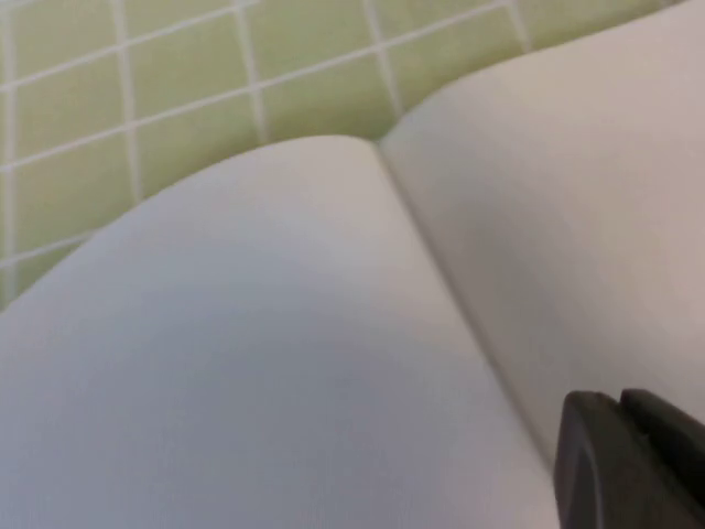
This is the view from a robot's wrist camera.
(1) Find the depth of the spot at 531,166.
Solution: Looking through the camera, the spot at 531,166 is about 22.8 cm away.
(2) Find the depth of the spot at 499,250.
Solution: Looking through the camera, the spot at 499,250 is about 22.0 cm away.
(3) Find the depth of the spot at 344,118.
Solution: Looking through the camera, the spot at 344,118 is about 26.7 cm away.
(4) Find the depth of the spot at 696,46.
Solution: Looking through the camera, the spot at 696,46 is about 23.9 cm away.
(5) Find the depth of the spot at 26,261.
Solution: Looking through the camera, the spot at 26,261 is about 26.3 cm away.
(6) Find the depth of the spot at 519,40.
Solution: Looking through the camera, the spot at 519,40 is about 26.7 cm away.
